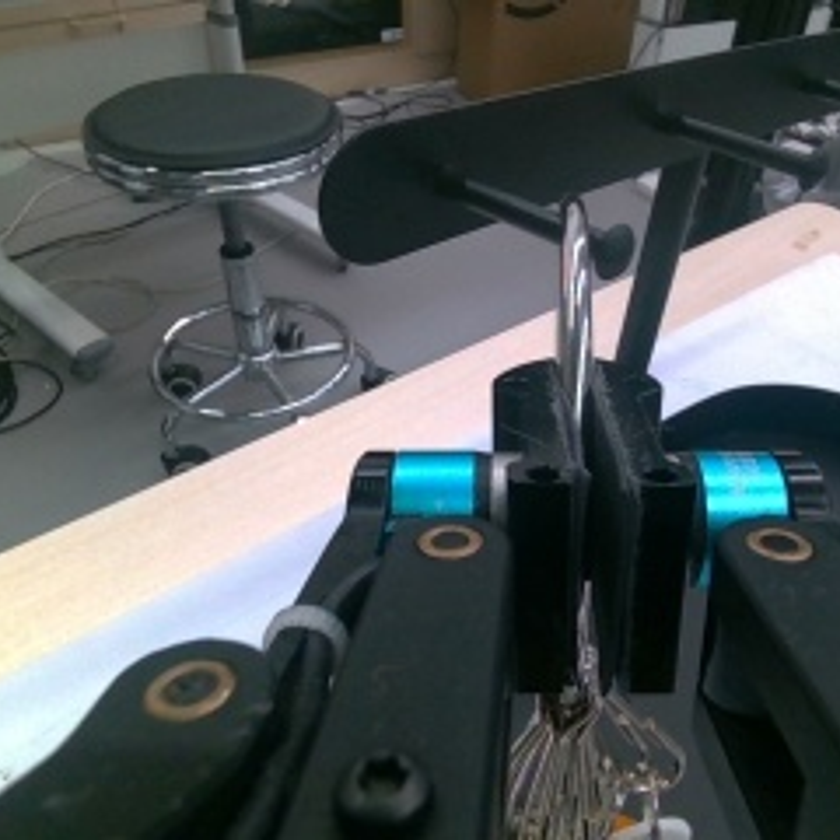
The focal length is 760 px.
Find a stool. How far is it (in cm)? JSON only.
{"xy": [208, 134], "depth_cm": 90.2}
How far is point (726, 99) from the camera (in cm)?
19.1
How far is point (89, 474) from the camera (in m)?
1.166
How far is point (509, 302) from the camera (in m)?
1.632
